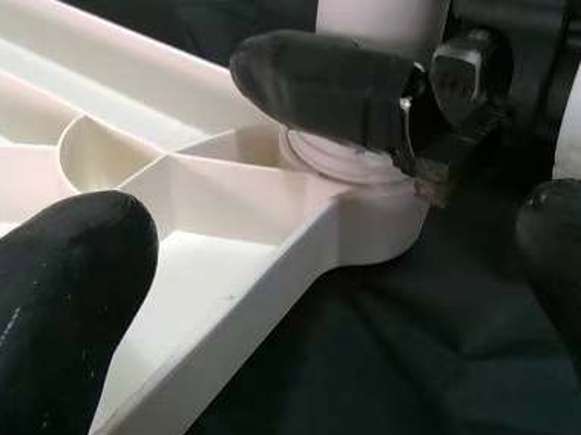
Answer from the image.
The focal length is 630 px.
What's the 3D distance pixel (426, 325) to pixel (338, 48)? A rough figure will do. Roughly 3 inches.
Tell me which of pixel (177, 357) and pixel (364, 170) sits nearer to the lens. That's pixel (177, 357).
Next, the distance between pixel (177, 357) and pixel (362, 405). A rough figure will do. 2 inches or so.
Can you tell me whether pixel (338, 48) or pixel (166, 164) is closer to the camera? Pixel (338, 48), it seems.
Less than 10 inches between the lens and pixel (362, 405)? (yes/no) Yes.
